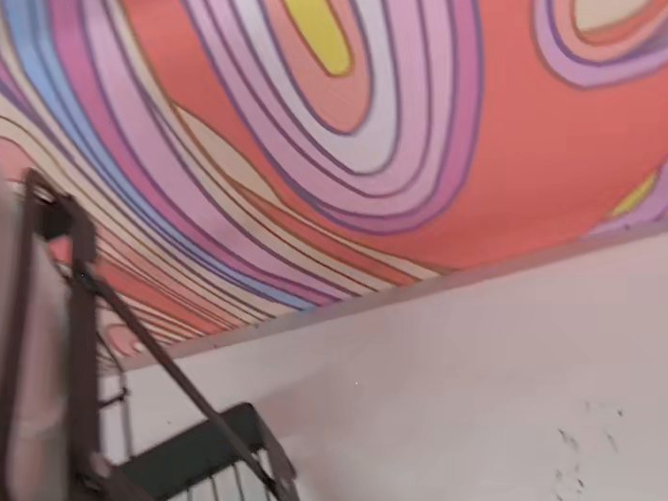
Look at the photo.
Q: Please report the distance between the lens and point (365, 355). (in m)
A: 0.509
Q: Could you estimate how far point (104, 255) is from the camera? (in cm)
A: 58.0
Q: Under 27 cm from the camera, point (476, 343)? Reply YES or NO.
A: NO
